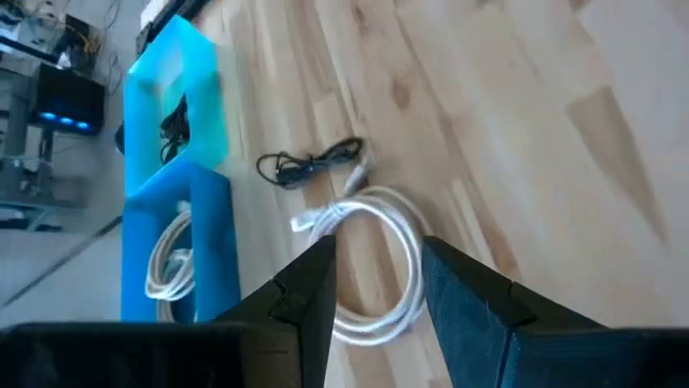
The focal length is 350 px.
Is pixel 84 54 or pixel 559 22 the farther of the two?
pixel 84 54

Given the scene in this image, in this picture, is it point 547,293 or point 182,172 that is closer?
point 547,293

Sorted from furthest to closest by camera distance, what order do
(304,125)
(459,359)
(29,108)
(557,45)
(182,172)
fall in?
(29,108), (182,172), (304,125), (557,45), (459,359)

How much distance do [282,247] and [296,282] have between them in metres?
0.361

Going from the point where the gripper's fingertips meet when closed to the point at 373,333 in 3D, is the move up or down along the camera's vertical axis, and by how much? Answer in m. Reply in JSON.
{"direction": "down", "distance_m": 0.110}

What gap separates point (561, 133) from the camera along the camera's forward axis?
271 mm

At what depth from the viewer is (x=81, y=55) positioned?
357.9cm

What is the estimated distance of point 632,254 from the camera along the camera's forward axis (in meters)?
0.234

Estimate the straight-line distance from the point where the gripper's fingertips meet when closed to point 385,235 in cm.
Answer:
23.9

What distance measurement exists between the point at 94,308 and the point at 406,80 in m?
3.120

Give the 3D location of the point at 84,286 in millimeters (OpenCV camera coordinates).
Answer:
(-2098, 713, 2757)

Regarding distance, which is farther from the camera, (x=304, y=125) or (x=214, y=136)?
(x=214, y=136)

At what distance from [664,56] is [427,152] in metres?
0.181

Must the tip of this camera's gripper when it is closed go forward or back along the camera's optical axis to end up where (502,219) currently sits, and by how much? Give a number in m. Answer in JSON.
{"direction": "forward", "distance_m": 0.177}

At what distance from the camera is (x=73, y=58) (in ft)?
11.527

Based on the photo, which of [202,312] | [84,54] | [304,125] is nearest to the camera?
[202,312]

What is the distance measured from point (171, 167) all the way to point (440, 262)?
0.483m

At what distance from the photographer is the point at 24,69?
127.36 inches

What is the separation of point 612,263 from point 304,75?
0.384m

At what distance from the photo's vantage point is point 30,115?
287.1 centimetres

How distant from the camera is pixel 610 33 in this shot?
263 millimetres

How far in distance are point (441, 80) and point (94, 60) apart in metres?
4.444

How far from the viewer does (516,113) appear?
0.294 m

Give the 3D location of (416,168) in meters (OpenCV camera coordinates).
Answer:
(0.068, -0.028, 0.340)

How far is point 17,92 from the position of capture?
2992 mm

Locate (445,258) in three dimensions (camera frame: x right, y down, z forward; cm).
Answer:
(2.5, 1.5, 8.7)

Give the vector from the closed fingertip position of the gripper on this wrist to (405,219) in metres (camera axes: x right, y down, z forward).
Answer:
(0.043, 0.001, 0.208)
